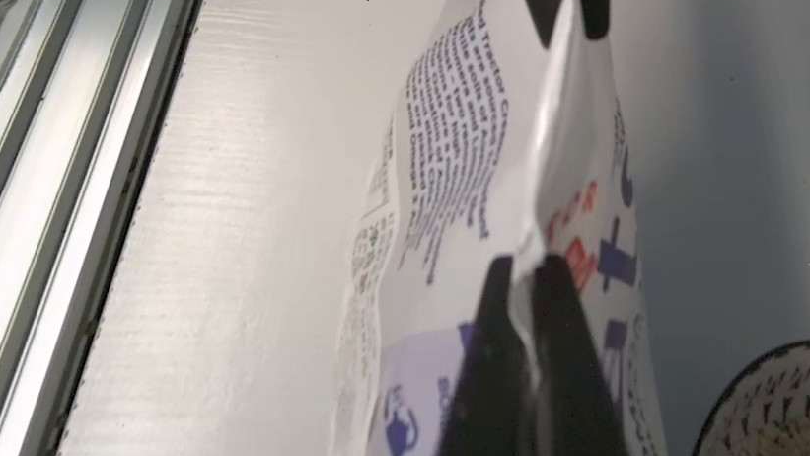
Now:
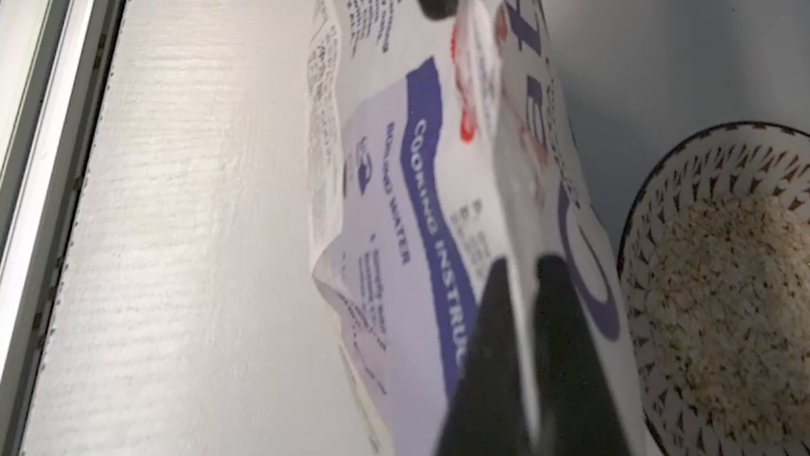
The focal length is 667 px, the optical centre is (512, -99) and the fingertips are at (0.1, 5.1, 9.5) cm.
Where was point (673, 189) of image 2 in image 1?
[742, 411]
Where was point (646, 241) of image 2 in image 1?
out of view
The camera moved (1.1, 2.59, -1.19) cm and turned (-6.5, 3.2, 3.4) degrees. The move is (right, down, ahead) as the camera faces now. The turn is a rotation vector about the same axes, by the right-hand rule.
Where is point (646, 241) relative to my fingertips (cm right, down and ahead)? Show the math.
In image 1: out of view, so can't triangulate
Depth by eye ≈ 25.8 cm
Right of the camera ≈ 5.2 cm
Down from the camera ≈ 12.2 cm
From the fingertips = (right, down, depth) - fingertips = (5.2, 12.2, 25.8) - (0.1, 5.1, 9.5) = (5.1, 7.1, 16.3) cm
Would the fingertips close on that exact spot? no
